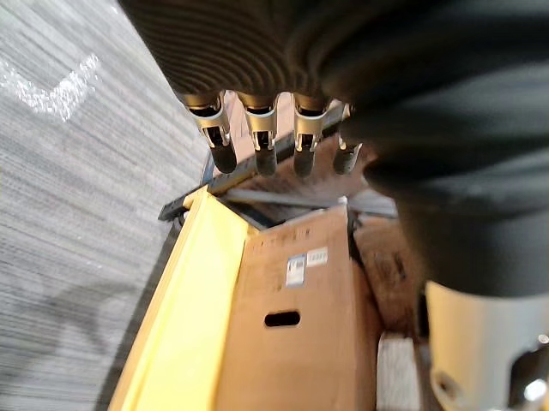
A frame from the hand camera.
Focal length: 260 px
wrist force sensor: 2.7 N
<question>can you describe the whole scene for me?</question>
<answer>a dark robotic hand with metal-jointed fingers reaches in from the top and right of the view. below it are brown cardboard boxes, one with white labels and a dark oval hole, next to a bright yellow panel. on the left there's a streaky grey surface with a shiny patch and a faint shadow.</answer>
<question>distance from camera to the point at [177, 133] in inches? Return JSON.</question>
<answer>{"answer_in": 32.6}</answer>
<question>how about the point at [145, 102], is it farther than 20 inches from the camera
Return JSON.</question>
<answer>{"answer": true}</answer>
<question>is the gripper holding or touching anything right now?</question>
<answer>no, the fingers don't look to be holding anything.</answer>
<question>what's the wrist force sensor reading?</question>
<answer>the wrist force sensor reads 2.7 N.</answer>
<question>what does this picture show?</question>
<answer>a close-up from a robot's wrist, with its dark hand over some cardboard boxes beside a yellow panel and a grey surface.</answer>
<question>How far is the cardboard box at [292, 325] from me, looking through this camera in inches? Return JSON.</question>
<answer>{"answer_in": 16.2}</answer>
